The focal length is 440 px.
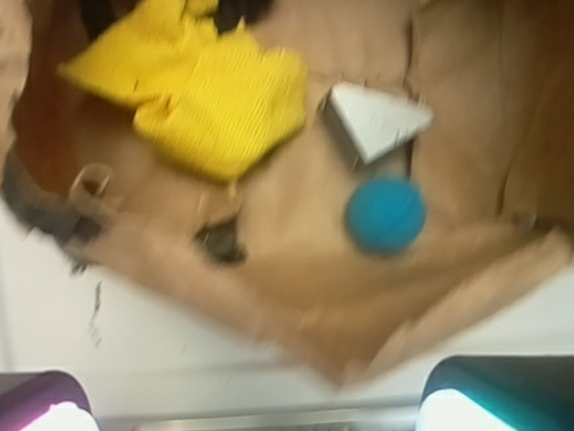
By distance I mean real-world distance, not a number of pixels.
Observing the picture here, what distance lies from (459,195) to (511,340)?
4.31 inches

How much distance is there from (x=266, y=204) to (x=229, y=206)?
0.023 metres

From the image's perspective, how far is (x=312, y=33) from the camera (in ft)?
0.893

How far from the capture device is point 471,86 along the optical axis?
0.275 meters

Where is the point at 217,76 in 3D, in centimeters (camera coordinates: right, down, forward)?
(-3.8, -7.7, 24.3)

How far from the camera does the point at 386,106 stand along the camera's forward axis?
0.266 metres

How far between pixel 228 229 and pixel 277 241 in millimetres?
30

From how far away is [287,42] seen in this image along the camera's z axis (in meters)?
0.271

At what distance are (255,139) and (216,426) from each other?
0.614ft

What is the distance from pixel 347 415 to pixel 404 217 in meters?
0.134

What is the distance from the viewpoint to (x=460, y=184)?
270 millimetres

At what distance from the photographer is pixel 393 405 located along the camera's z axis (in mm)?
281

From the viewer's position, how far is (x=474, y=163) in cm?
27.1

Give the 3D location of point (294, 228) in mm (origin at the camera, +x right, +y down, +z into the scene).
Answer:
(5, 7, 266)

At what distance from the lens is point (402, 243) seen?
25.6cm

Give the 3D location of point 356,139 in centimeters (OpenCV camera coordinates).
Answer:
(4.1, -4.4, 26.3)

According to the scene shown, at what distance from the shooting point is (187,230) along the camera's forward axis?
0.259 metres
